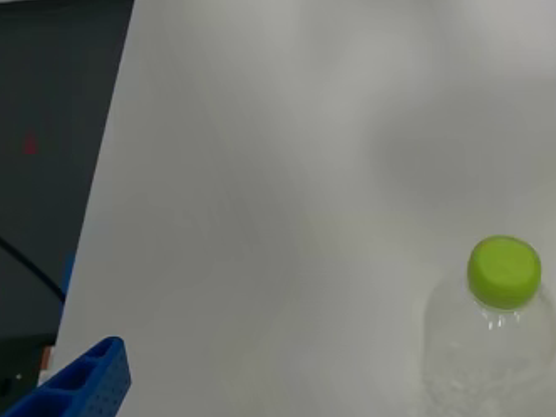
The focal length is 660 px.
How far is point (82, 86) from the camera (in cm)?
175.6
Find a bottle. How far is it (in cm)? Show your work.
Location: (481, 339)
Edge pixels: (425, 332), (538, 377)
Size in the image = sqrt((538 - 425)^2 + (377 - 332)^2) = 122 px
Actual size ≈ 5.7 cm
Distance from the camera = focal length * actual size / size in the image = 660 * 5.7 / 122 = 30.8 cm
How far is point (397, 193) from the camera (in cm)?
56.9
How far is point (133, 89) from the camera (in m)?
0.647
